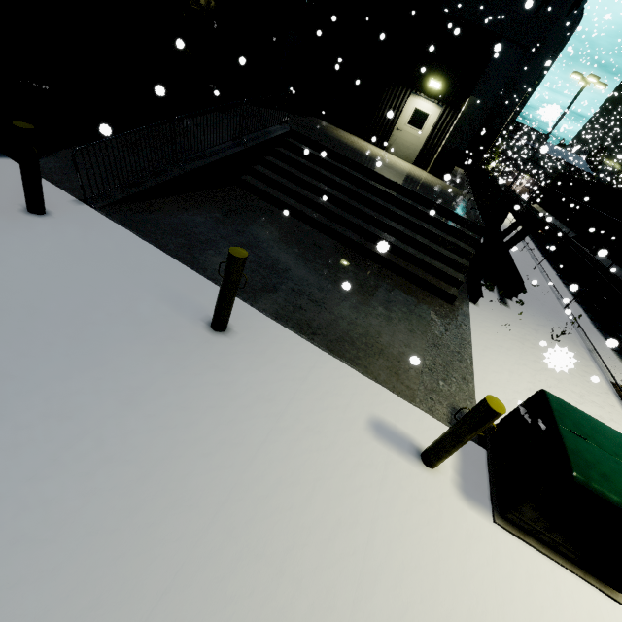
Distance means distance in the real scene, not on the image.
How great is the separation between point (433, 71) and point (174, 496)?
54.3ft

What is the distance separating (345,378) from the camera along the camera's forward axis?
422 centimetres

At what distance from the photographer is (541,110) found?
465 inches

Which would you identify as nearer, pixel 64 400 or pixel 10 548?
pixel 10 548

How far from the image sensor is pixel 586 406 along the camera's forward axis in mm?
6406

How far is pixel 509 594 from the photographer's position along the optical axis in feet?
9.38

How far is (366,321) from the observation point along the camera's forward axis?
5.65 meters

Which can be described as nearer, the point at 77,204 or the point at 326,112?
the point at 77,204

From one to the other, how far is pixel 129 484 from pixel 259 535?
1.10m

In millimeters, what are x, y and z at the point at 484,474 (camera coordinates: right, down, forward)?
(2132, 2013, 3822)

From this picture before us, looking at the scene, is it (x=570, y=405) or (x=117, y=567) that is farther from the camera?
(x=570, y=405)

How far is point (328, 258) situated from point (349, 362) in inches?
125

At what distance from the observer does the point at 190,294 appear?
436 centimetres

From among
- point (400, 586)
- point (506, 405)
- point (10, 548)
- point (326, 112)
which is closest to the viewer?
point (10, 548)

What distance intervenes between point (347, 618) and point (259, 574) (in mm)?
727

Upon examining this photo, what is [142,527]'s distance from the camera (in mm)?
2271

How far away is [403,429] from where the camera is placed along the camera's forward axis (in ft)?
12.8

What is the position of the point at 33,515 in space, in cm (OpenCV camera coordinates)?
(-189, 139, 211)

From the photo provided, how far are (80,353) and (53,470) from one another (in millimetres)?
1158

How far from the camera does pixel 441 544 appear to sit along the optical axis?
2.97 meters

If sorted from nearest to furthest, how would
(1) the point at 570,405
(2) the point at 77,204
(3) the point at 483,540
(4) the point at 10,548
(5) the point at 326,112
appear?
1. (4) the point at 10,548
2. (3) the point at 483,540
3. (1) the point at 570,405
4. (2) the point at 77,204
5. (5) the point at 326,112

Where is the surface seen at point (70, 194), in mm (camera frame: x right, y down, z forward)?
(-4070, -1965, 5262)

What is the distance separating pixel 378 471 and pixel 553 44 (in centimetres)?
3205
